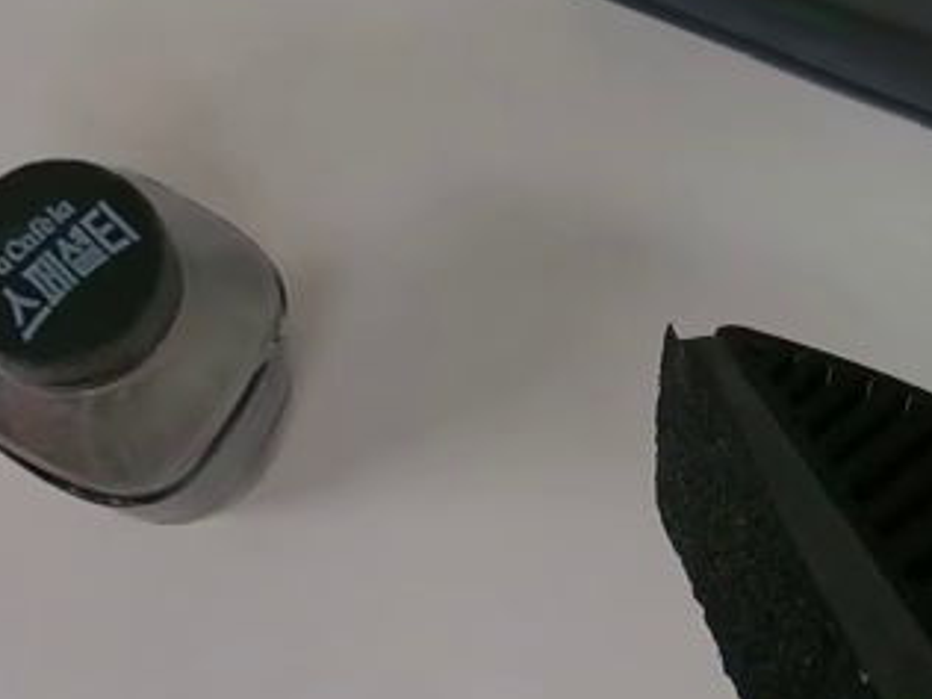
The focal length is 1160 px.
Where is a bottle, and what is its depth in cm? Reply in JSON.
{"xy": [107, 343], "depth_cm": 19.6}
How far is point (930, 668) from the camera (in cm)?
7.1
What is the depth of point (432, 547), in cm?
34.7
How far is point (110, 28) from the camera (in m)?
0.394
